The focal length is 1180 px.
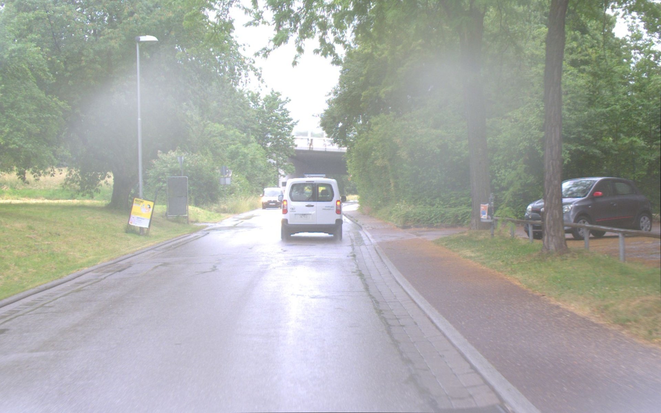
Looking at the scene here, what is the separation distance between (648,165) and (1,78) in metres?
22.1

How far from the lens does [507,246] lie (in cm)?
2481

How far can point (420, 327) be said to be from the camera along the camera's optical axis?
41.6 ft

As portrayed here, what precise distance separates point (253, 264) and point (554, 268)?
6.16m

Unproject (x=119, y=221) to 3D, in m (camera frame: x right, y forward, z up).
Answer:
(-6.58, 37.18, -0.60)

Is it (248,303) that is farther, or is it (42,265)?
(42,265)

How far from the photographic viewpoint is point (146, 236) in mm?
33919

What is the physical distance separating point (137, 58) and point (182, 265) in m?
20.4

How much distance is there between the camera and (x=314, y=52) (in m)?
34.7

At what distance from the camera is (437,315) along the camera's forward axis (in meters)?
13.4

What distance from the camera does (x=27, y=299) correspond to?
1645 centimetres

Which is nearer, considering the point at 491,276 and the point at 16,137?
the point at 491,276

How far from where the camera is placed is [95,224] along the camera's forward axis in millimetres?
33032

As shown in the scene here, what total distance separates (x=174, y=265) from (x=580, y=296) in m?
9.93

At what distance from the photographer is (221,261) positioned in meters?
22.7

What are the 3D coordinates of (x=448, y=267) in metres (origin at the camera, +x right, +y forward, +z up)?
(2.03, 20.00, -1.10)

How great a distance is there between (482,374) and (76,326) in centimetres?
542

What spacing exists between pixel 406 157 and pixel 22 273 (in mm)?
25565

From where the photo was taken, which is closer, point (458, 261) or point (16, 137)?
point (458, 261)

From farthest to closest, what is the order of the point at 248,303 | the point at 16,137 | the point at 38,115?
the point at 38,115, the point at 16,137, the point at 248,303

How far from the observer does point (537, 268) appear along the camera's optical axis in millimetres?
17917

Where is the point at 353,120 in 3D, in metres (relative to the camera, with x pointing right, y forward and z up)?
(1.27, 60.82, 4.18)

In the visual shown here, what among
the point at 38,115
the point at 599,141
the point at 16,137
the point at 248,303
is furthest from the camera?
the point at 599,141
